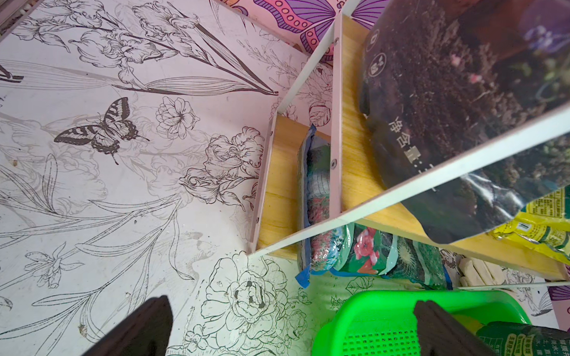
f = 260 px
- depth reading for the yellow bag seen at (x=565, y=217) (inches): 7.7
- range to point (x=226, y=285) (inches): 12.7
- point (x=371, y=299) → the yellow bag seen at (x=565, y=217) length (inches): 7.1
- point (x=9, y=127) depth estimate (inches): 11.1
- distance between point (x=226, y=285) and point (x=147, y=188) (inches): 5.7
